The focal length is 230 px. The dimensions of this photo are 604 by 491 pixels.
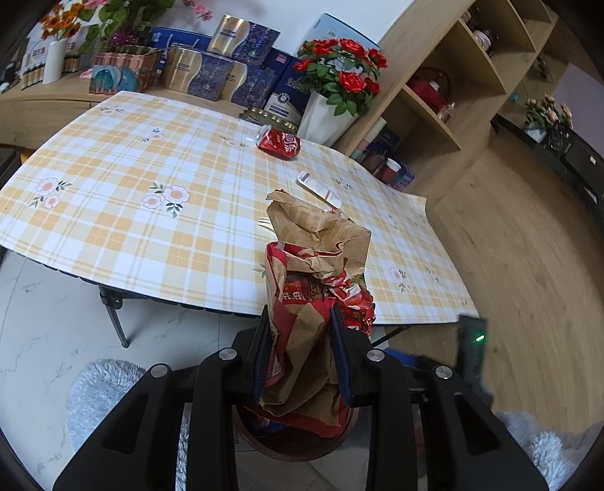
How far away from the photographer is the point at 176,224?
0.846 feet

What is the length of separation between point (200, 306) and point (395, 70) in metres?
0.85

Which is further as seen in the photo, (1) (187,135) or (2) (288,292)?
(1) (187,135)

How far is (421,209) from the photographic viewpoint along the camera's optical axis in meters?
0.92

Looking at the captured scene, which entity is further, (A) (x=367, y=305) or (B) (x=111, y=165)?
(B) (x=111, y=165)

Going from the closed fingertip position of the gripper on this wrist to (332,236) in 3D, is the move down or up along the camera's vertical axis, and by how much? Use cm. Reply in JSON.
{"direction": "up", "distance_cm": 4.5}

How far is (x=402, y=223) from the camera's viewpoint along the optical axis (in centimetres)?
67.8

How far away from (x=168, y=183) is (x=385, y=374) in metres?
0.34

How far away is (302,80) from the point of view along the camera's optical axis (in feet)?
2.04

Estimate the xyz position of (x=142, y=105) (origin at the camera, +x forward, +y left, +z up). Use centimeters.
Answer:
(38.3, 38.7, 35.6)

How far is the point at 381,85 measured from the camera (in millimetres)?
609

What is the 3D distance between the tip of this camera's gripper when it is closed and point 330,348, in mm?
28

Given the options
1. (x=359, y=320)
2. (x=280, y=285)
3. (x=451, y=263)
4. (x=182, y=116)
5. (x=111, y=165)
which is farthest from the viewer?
(x=451, y=263)

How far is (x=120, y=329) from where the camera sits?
401 millimetres

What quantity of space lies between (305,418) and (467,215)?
3.334 ft

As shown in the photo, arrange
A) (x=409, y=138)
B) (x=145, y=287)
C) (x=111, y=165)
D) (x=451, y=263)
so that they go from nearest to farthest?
(x=145, y=287), (x=111, y=165), (x=451, y=263), (x=409, y=138)

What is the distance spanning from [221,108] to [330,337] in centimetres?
79.6

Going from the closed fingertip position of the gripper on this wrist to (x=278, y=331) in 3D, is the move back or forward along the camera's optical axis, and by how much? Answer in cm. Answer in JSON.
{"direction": "back", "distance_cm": 2.2}

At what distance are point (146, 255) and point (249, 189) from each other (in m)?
0.22

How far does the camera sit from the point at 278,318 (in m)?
0.11

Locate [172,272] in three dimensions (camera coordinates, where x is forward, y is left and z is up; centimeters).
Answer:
(21.8, 13.5, -2.3)

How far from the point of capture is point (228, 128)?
492 millimetres

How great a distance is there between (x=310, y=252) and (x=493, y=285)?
2.883ft

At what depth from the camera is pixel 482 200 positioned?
735 mm

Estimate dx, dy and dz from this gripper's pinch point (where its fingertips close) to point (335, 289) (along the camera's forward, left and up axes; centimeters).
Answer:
(1.2, -2.2, 1.1)

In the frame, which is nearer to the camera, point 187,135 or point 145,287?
point 145,287

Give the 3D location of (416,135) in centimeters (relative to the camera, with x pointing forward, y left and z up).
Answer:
(96.4, -58.6, 58.2)
